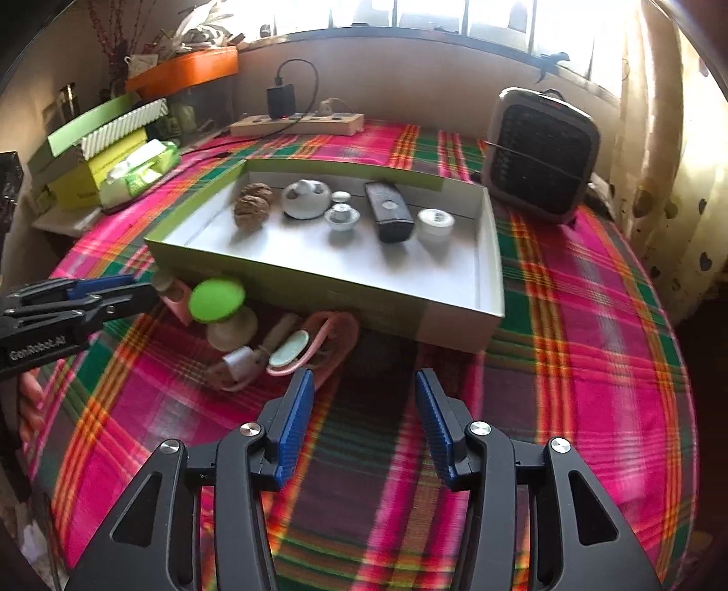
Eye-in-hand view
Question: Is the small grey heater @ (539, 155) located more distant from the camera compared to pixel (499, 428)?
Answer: Yes

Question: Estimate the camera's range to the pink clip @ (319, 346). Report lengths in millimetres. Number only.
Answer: 138

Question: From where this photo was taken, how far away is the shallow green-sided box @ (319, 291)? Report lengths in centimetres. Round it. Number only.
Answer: 14

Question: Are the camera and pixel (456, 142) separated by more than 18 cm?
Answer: Yes

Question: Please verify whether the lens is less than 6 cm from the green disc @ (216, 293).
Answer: No

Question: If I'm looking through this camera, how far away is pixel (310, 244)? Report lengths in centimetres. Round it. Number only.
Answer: 21

